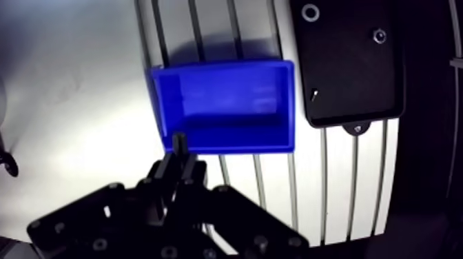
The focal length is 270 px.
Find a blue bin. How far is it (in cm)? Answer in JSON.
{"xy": [224, 102], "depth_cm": 35.4}
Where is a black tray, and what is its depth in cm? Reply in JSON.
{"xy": [351, 64], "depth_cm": 31.4}
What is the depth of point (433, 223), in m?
0.932
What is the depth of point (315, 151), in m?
0.367
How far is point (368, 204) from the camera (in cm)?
39.2
